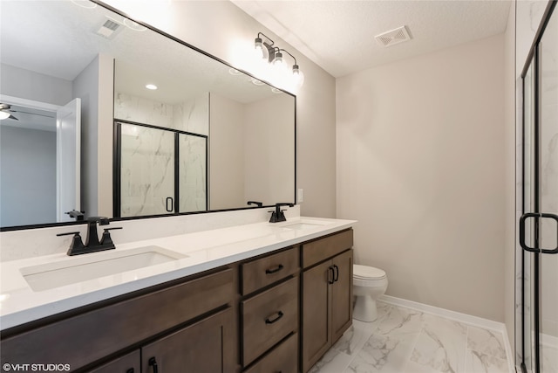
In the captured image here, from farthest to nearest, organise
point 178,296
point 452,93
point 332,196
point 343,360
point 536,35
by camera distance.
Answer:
point 332,196 > point 452,93 > point 343,360 > point 536,35 > point 178,296

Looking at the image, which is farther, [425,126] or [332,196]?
[332,196]

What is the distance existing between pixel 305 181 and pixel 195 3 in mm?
1566

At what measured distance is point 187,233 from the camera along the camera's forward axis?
1.50m

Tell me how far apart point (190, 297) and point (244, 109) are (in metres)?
1.38

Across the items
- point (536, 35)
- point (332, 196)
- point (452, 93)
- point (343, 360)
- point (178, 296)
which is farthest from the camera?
point (332, 196)

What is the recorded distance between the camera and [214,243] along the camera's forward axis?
1.29m

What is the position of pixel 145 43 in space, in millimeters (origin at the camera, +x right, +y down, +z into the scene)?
(-688, -735, 1354)

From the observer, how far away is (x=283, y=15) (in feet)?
6.30

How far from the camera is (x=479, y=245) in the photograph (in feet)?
7.23

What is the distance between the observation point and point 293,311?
1379mm

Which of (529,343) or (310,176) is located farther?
(310,176)

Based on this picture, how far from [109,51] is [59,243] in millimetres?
876

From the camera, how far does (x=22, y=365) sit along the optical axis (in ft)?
1.92

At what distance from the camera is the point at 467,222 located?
2.25m

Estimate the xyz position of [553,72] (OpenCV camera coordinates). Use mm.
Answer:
(1075, -444, 1033)

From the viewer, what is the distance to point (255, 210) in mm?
1971

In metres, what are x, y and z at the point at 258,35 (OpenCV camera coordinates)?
(-0.15, -1.10, 1.93)

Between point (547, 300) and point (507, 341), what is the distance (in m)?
1.15

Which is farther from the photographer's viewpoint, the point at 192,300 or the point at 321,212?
the point at 321,212

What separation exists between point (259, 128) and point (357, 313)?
177 centimetres

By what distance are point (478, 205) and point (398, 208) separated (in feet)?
2.02

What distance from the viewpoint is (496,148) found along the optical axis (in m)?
2.12
